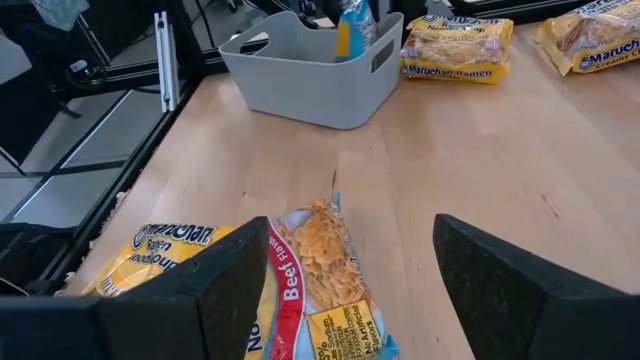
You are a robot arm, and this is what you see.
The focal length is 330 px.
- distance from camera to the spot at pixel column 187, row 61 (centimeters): 52.9
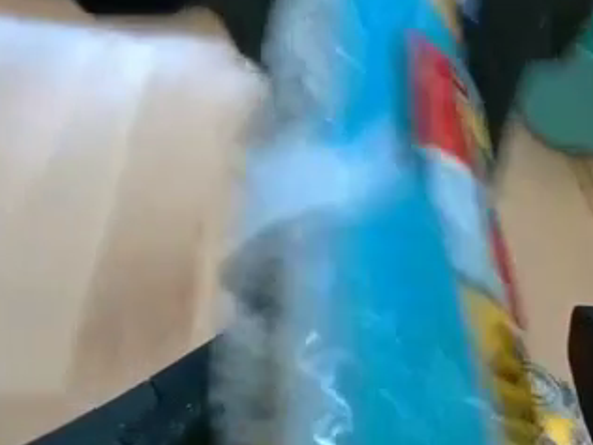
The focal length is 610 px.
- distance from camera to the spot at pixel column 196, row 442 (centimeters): 6.7
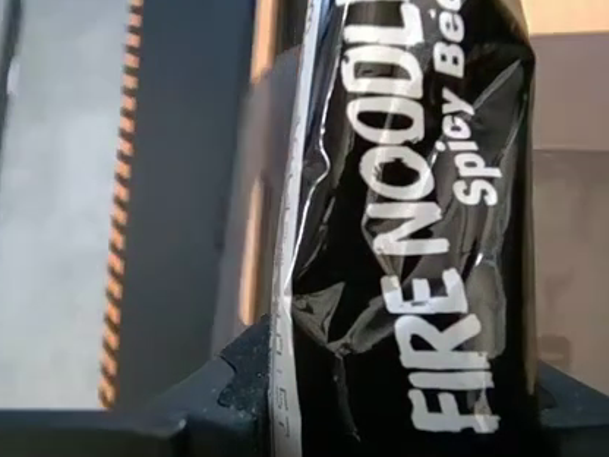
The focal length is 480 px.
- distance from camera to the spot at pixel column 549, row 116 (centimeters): 21.5
